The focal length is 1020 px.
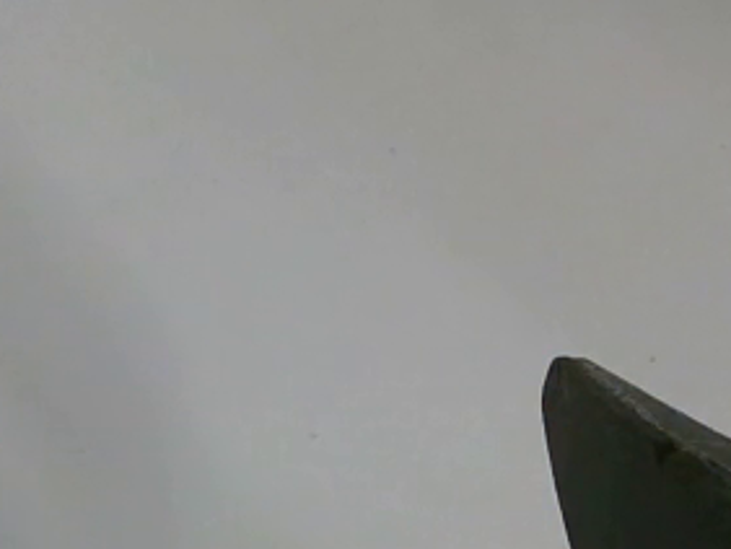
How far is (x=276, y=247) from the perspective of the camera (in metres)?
0.321

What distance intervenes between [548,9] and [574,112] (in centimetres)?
3.8

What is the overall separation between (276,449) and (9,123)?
12.9 cm

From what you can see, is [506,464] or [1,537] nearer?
[1,537]

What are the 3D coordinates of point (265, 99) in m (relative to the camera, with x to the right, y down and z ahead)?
(-0.032, -0.056, 0.324)

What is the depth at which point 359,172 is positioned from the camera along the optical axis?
1.093 feet

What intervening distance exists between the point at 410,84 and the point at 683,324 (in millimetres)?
130

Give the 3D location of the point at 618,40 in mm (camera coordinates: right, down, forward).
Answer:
(89, -84, 371)

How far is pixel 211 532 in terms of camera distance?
306 millimetres

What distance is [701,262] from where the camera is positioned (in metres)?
0.376

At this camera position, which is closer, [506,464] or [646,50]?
[506,464]

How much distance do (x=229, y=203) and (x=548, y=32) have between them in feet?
0.431

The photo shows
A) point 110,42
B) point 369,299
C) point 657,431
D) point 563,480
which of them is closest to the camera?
point 657,431

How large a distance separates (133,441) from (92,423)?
14 millimetres

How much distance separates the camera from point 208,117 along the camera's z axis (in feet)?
1.039

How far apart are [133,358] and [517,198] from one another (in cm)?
14.1

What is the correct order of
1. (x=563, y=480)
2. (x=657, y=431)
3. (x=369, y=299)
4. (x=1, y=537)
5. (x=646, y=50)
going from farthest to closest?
(x=646, y=50) > (x=369, y=299) > (x=1, y=537) > (x=563, y=480) > (x=657, y=431)

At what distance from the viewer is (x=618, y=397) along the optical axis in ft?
0.422

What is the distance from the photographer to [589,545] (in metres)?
0.134

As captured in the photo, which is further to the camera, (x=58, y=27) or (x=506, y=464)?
(x=506, y=464)

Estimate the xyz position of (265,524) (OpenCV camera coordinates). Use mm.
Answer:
(-31, 77, 313)

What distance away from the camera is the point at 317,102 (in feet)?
1.082

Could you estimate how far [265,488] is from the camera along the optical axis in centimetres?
31.4
